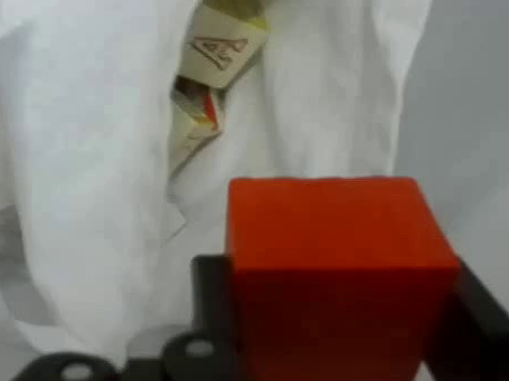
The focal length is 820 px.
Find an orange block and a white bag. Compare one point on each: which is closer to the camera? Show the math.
Orange block: at (337, 246), depth ~ 15.1 cm
White bag: at (13, 112), depth ~ 21.0 cm
Comparison: 15.1 < 21.0
Closer: orange block
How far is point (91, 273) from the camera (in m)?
0.203
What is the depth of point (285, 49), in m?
0.282
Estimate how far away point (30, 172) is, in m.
0.208
